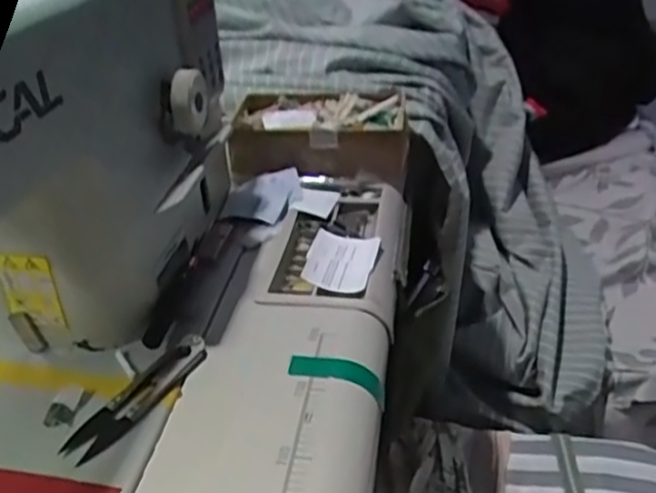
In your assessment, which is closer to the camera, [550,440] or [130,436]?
[130,436]

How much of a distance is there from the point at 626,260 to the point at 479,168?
0.771ft

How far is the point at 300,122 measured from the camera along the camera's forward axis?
619 millimetres

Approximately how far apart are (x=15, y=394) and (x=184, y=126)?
0.19 meters

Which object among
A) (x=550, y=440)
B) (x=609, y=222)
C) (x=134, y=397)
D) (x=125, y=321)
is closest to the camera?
(x=134, y=397)

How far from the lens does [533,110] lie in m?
1.02

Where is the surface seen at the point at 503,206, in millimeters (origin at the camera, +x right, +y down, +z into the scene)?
(230, -53, 895)

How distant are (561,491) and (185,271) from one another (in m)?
0.46

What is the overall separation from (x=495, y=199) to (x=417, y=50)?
22.5 cm

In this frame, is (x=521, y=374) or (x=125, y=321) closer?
(x=125, y=321)

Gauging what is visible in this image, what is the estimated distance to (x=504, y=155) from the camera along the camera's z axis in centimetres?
91.2

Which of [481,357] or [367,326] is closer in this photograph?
[367,326]

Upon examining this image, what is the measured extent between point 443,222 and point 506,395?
0.28m

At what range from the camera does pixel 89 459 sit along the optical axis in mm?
360

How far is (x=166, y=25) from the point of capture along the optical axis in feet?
1.45

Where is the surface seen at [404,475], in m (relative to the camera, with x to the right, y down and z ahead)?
(0.081, 0.241, 0.722)

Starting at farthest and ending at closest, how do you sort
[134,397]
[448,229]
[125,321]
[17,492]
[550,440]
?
[550,440], [448,229], [125,321], [134,397], [17,492]

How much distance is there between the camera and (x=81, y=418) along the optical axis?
1.265 feet

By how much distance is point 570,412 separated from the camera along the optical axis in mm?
808

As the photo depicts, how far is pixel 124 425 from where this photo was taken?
1.235 feet

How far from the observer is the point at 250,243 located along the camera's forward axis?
1.739 feet

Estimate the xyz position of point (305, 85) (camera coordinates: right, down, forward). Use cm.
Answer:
(-2.4, -17.2, 72.8)

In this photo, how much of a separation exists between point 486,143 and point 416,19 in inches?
7.42
